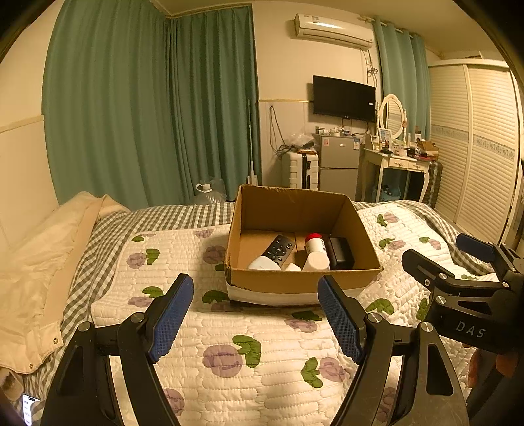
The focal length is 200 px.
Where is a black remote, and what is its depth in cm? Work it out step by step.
Location: (282, 246)
Edge pixels: (271, 243), (288, 255)
Apparent size = √((288 − 271)² + (255 − 243)²) = 21 px
Actual size ≈ 3.9 cm
Depth = focal length × actual size ÷ apparent size = 200 × 3.9 ÷ 21 = 37.1 cm
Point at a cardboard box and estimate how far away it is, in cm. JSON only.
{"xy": [264, 213], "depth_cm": 39.5}
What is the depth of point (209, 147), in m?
2.01
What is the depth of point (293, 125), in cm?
183.6
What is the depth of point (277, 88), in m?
1.69
